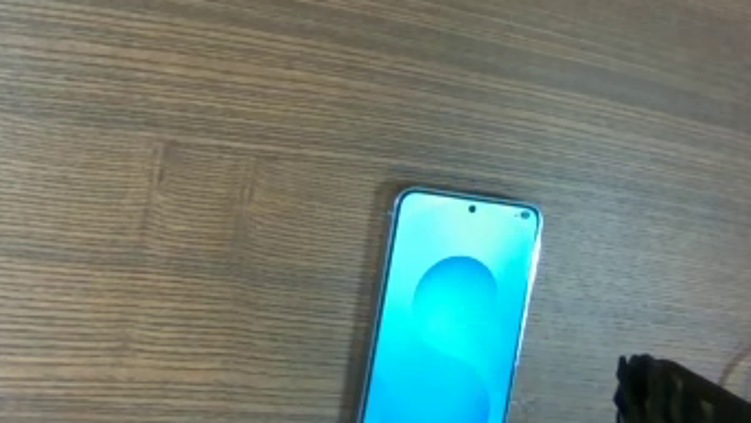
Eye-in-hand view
Should you shift left or right to be lined up with the phone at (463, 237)?
Answer: right
Would the phone remain out ahead of the end effector after it moves 0.4 metres forward?
Answer: no
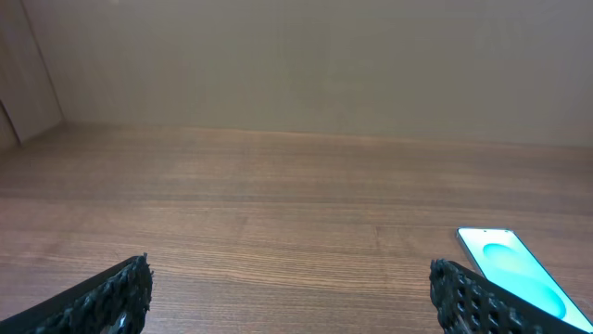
Should you shift left or right to be lined up with the phone?
Answer: right
Would the phone remain out ahead of the end effector after it moves 0.3 metres forward?
Answer: no
